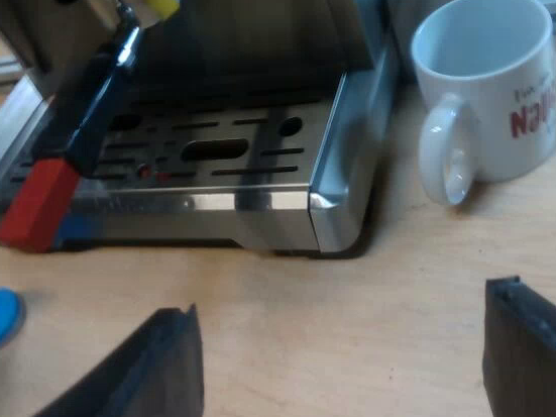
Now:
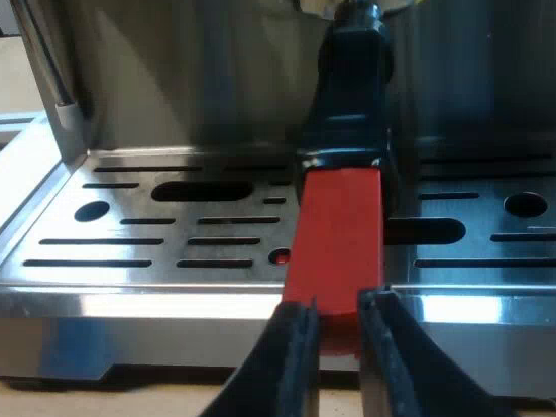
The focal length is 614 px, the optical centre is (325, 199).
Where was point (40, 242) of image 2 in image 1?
[20, 165]
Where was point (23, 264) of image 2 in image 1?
[10, 180]
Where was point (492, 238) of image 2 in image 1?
[261, 153]
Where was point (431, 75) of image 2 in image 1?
[241, 32]
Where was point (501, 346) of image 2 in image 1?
[249, 222]
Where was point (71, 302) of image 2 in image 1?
hidden
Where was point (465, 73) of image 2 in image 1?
[262, 29]
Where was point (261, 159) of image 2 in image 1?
[154, 95]
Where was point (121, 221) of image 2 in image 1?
hidden
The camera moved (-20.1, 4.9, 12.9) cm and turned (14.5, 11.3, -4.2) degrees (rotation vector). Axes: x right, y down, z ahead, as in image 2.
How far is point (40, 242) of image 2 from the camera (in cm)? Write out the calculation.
In image 1: (20, 165)
Lens distortion: small
Corrected for the turn = (20, 165) rotated by (-14.5, -11.3, 4.2) degrees = (-158, 298)
Parallax in x = -158 - 40 = -198 px
Pixels from centre = -158 - 325 = -483 px
Depth = (focal length * move right - pixels from centre * move ahead) / parallax = (614 * (-20.1) - (-483) * 12.9) / (-198) = (-12341.4 - (-6230.7)) / (-198) = -6110.7 / (-198) = 30.9 cm
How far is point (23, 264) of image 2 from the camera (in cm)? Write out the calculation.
In image 1: (10, 180)
Lens distortion: small
Corrected for the turn = (10, 180) rotated by (-14.5, -11.3, 4.2) degrees = (-176, 314)
Parallax in x = -176 - 23 = -199 px
Pixels from centre = -176 - 325 = -501 px
Depth = (focal length * move right - pixels from centre * move ahead) / parallax = (614 * (-20.1) - (-501) * 12.9) / (-199) = (-12341.4 - (-6462.9)) / (-199) = -5878.5 / (-199) = 29.5 cm
